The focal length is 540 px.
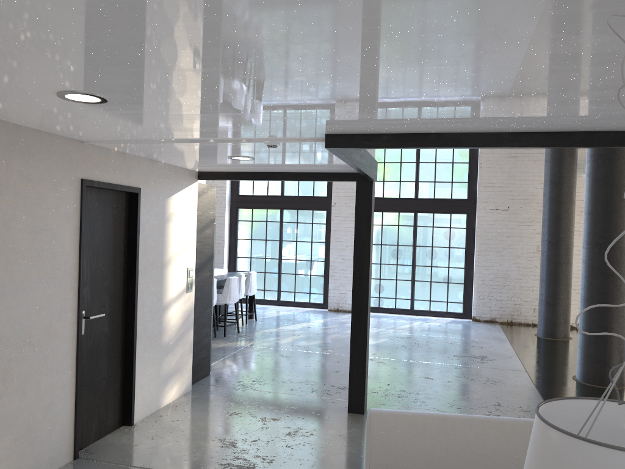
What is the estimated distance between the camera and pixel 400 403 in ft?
17.9

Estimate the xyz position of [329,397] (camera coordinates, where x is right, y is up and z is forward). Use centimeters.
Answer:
(18, -159, 559)

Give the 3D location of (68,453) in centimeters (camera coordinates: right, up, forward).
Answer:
(-173, -149, 383)

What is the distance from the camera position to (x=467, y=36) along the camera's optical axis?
159 cm

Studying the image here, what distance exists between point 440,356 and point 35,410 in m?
5.56

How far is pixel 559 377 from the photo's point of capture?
6.76 meters

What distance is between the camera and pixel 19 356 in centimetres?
336

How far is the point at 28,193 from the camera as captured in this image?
3378mm

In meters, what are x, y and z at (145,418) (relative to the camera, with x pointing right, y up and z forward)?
(-1.48, -1.55, 4.79)

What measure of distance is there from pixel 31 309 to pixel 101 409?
123 centimetres

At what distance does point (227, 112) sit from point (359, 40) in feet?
3.99

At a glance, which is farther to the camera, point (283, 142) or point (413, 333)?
point (413, 333)

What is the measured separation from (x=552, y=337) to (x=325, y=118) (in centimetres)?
808

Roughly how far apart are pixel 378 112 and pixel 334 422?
3.15m

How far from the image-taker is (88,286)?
4.08 meters

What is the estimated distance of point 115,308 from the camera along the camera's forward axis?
441 centimetres

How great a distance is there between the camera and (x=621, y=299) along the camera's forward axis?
6337 millimetres

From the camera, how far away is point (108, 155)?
4.15 metres

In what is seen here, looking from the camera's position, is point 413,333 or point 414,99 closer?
point 414,99

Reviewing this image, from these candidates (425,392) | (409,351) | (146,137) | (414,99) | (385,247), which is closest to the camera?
(414,99)

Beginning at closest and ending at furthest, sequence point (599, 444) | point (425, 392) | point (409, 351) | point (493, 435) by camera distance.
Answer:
point (599, 444), point (493, 435), point (425, 392), point (409, 351)

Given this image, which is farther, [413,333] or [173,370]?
[413,333]

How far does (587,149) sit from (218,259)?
26.7 feet
